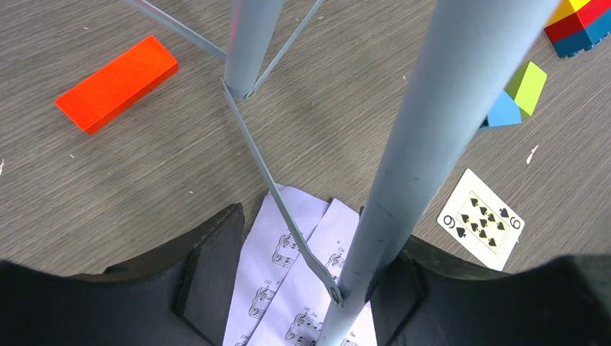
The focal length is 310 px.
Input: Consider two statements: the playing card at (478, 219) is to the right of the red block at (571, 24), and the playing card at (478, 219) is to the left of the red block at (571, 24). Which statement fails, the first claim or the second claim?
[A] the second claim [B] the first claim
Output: [B] the first claim
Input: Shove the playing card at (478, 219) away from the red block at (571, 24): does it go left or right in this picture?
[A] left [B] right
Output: [A] left
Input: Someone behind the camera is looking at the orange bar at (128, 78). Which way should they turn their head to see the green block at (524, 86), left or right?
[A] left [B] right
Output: [B] right
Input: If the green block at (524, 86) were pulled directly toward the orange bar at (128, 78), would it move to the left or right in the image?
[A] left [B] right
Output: [A] left
